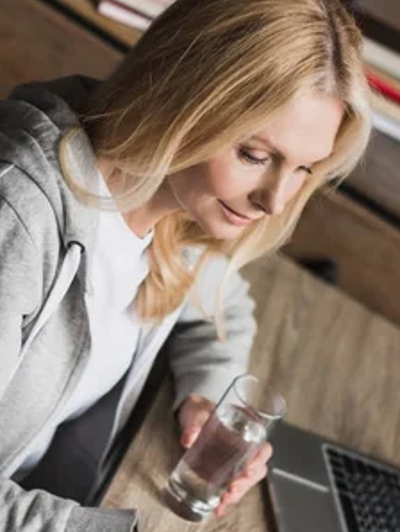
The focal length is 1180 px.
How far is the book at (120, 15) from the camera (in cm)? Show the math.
Edges: (96, 4), (149, 26)
Physical size ≈ 10.4 cm
Size in pixels = √((149 − 96)² + (26 − 4)²) = 57 px
Depth = focal length × physical size / size in pixels = 1180 × 10.4 / 57 = 215.3 cm
